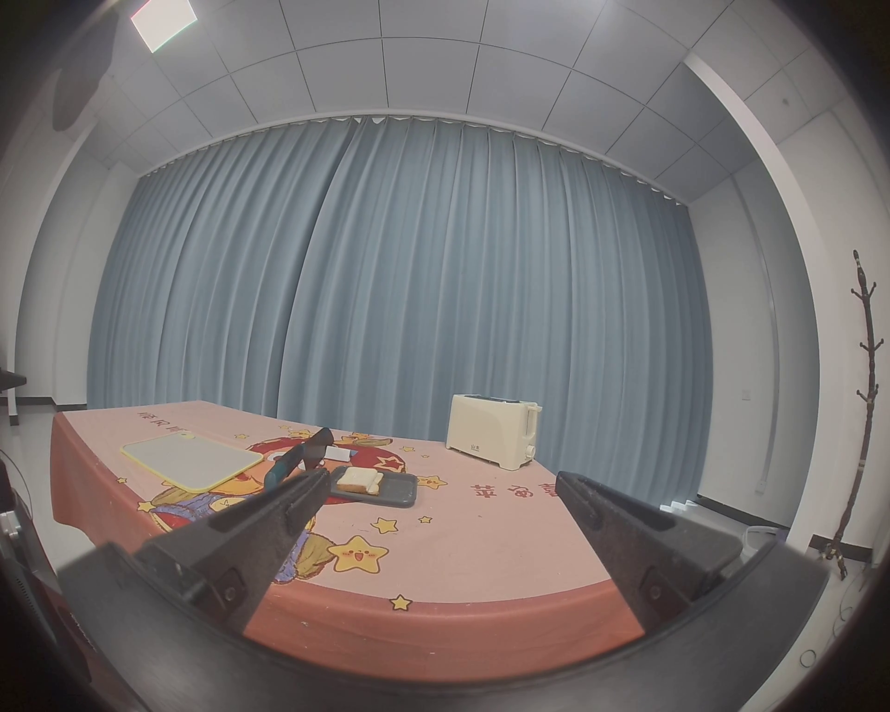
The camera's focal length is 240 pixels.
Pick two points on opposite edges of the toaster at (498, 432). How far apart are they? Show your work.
Actual size: about 23.9 cm
Endpoints: (449, 426), (536, 438)
Size in pixels = sqrt((536 - 449)^2 + (438 - 426)^2) = 88 px
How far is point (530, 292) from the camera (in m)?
1.32
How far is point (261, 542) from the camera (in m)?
0.05
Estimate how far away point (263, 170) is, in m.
1.23
